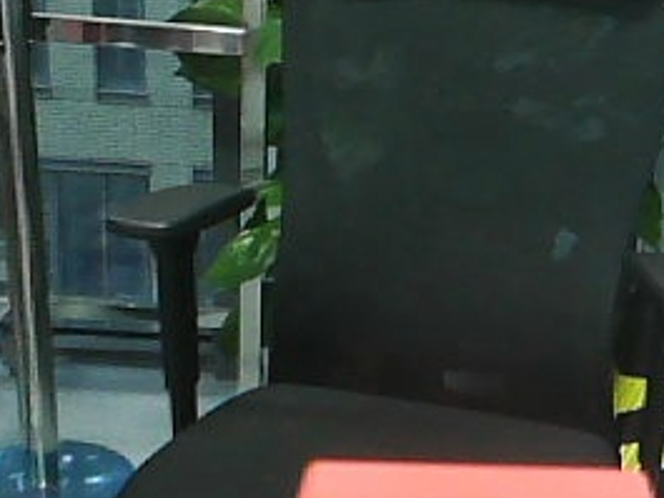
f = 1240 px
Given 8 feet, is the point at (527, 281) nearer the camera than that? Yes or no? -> yes
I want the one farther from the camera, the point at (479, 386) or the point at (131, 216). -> As for the point at (479, 386) and the point at (131, 216), the farther away is the point at (479, 386).
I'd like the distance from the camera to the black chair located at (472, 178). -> The scene depth at the black chair located at (472, 178) is 4.8 feet.
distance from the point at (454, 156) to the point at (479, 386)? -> The actual distance between the point at (454, 156) and the point at (479, 386) is close to 0.9 feet.
